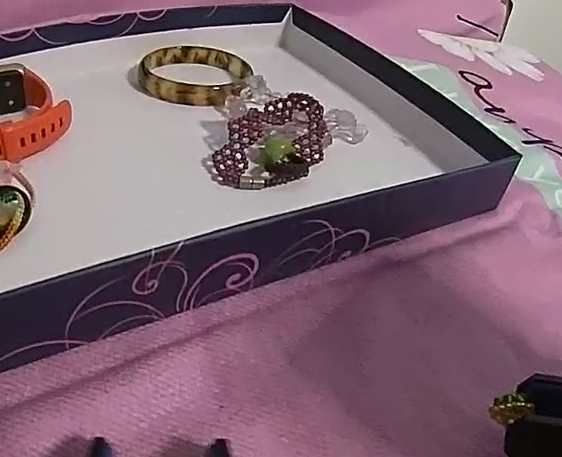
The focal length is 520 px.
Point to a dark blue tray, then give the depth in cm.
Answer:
(153,288), 13.9 cm

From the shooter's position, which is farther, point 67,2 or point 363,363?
point 67,2

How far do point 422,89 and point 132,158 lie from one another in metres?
0.156

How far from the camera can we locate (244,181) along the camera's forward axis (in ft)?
0.684

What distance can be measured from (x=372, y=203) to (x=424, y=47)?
0.297 m

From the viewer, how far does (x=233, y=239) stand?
0.470ft

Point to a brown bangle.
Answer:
(193, 73)

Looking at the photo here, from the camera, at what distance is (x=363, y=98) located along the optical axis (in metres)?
0.300

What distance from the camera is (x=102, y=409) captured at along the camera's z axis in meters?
0.123

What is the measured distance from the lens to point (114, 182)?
0.647 ft

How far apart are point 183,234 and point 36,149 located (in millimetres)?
76

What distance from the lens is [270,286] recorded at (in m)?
0.171

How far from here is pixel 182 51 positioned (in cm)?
29.0

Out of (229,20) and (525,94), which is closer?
(229,20)

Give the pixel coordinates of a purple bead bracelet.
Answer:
(267, 143)

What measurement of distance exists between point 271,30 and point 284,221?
224mm

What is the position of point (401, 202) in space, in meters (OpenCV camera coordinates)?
(0.043, -0.010, 0.183)

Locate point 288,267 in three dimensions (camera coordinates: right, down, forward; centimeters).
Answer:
(0.2, 1.2, 17.1)

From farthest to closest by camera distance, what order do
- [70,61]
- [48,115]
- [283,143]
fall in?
[70,61], [283,143], [48,115]

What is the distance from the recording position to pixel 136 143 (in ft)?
0.723
